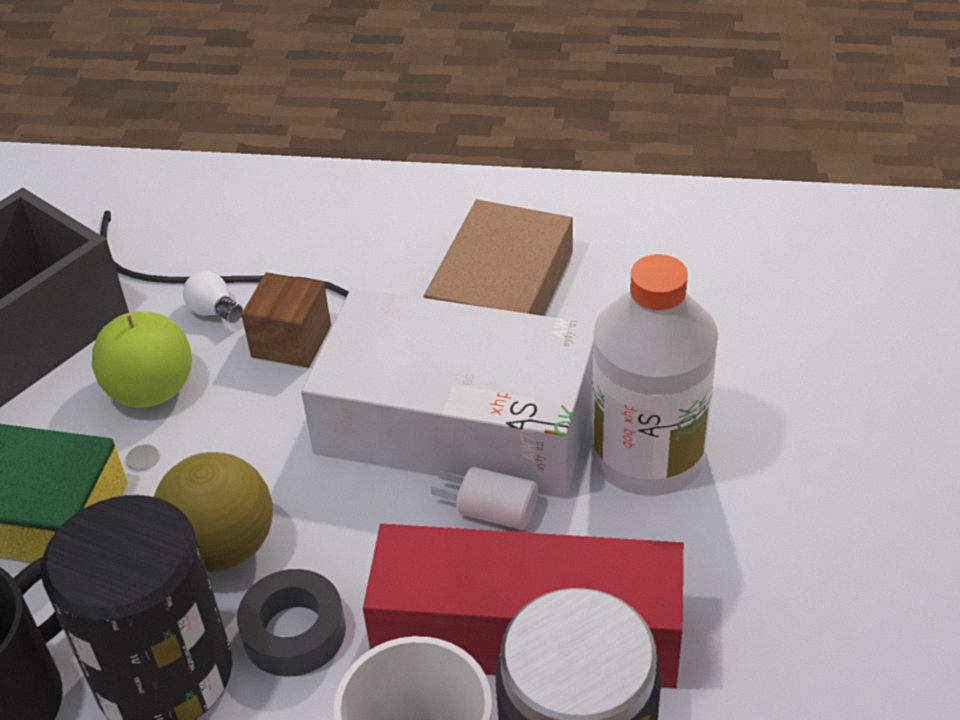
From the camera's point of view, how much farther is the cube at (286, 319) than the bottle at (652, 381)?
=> Roughly 12.8cm.
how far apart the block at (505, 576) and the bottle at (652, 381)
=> Roughly 13.1cm.
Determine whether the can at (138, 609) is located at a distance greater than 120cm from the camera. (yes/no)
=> No.
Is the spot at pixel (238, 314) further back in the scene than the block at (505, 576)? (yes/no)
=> Yes.
